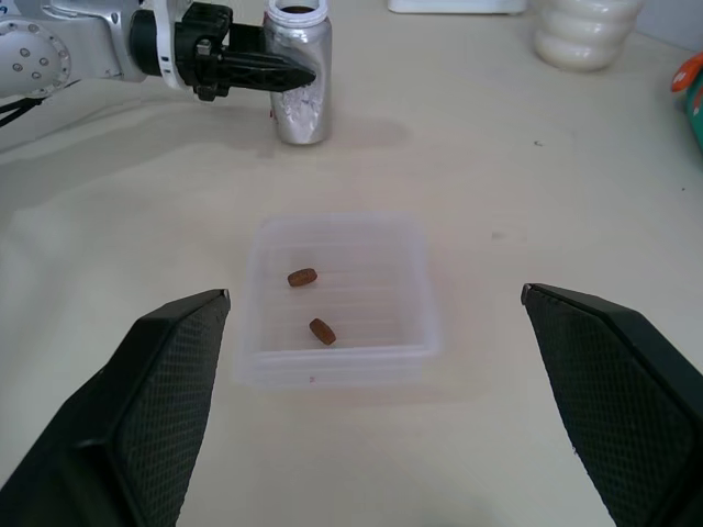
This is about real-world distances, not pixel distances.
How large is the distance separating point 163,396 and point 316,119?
0.33 metres

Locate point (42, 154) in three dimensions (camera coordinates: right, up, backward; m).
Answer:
(-0.259, 0.090, -0.366)

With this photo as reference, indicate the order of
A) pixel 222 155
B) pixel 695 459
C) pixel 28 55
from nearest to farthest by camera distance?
pixel 695 459 → pixel 28 55 → pixel 222 155

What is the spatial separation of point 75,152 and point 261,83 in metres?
0.18

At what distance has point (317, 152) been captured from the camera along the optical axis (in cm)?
38.3

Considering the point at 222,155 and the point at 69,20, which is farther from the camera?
the point at 222,155

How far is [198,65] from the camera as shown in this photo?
0.31 meters

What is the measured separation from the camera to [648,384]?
6.3 cm

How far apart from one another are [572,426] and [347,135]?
35.5 cm

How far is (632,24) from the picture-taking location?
1.554 ft

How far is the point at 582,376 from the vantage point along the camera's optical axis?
79mm

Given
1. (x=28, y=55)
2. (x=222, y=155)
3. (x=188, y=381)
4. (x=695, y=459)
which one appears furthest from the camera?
(x=222, y=155)

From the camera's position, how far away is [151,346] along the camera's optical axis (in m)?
0.07

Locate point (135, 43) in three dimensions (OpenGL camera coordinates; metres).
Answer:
(-0.149, 0.154, -0.305)

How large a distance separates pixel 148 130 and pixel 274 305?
0.24 metres

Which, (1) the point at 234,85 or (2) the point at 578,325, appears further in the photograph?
(1) the point at 234,85

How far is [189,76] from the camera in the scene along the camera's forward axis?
0.32 metres

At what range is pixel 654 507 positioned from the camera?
0.204 feet

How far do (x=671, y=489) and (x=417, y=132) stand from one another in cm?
38.2

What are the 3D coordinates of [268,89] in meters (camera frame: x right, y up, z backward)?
(-0.059, 0.130, -0.330)

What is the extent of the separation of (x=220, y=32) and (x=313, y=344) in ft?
0.75

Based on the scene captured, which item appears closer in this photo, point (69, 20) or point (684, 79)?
point (69, 20)

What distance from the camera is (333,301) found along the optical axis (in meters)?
0.27
